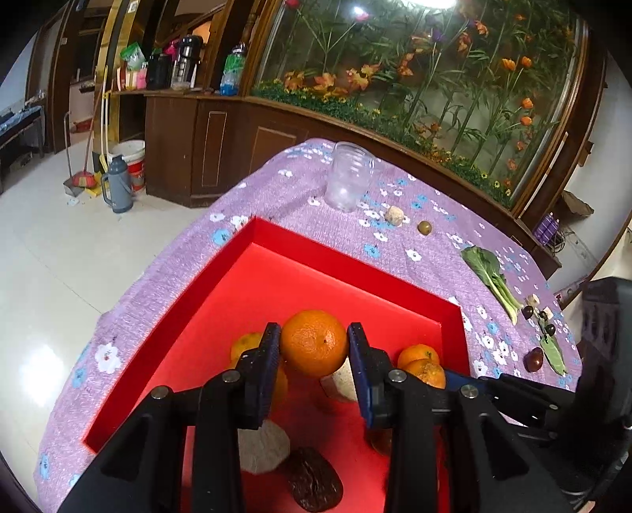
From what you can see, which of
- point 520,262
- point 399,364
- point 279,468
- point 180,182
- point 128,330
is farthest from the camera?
point 180,182

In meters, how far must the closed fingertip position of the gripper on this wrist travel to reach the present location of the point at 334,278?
0.115

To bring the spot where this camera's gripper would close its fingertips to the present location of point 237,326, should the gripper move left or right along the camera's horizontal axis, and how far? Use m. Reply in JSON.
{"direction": "left", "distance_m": 0.059}

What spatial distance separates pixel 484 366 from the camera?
21.4cm

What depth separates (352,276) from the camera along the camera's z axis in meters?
0.235

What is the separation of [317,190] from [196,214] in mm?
1266

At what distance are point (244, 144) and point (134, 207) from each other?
2.746 ft

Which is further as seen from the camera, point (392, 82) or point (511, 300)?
point (392, 82)

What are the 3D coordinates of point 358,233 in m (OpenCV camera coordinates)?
(0.058, -0.044, 0.323)

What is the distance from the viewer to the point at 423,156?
1.129 m

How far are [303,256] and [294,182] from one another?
0.553 ft

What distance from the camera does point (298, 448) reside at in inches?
4.46

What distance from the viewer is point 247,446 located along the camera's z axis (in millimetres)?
92

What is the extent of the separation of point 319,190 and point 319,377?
0.308 m

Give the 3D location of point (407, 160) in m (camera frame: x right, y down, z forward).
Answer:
(0.487, -0.560, 1.133)

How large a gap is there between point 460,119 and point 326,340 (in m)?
1.465

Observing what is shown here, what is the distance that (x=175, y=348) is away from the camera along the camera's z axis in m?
0.143

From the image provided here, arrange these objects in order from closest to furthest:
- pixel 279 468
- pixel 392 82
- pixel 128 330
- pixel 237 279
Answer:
1. pixel 279 468
2. pixel 128 330
3. pixel 237 279
4. pixel 392 82

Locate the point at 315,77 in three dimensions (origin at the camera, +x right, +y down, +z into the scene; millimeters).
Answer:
(3, -976, 978)

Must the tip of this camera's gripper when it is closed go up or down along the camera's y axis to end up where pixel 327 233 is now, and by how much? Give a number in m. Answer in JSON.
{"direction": "up", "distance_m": 0.075}

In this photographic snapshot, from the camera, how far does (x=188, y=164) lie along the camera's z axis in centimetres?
118.3

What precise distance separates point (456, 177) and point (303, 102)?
0.928m

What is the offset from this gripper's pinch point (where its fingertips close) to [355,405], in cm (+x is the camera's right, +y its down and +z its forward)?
(2.9, 6.7, 2.4)

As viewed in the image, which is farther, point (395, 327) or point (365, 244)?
point (365, 244)

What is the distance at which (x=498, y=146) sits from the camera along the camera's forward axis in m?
1.014

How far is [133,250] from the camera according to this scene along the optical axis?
1031mm

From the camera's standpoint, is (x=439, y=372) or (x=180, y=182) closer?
(x=439, y=372)
